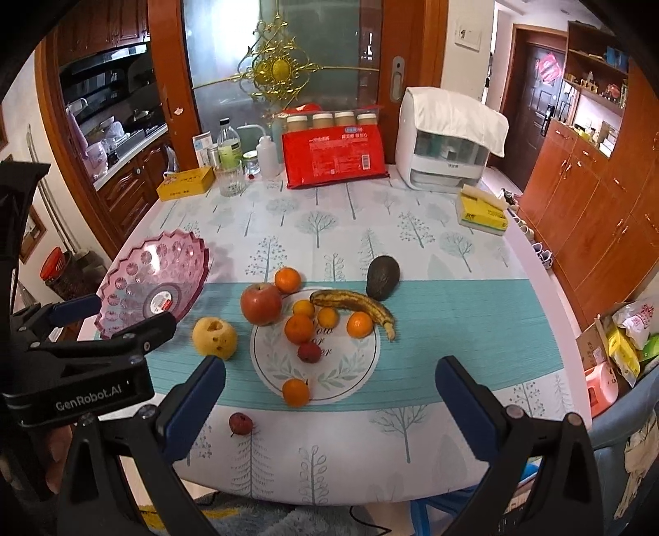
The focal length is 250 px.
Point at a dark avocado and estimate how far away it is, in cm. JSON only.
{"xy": [383, 278], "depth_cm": 40.5}
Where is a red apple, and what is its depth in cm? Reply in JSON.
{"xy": [262, 298], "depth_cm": 36.8}
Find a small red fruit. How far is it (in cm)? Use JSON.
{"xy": [309, 352], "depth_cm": 34.6}
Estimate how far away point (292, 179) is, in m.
0.629
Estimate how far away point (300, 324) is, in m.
0.361
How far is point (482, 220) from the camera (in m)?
0.532
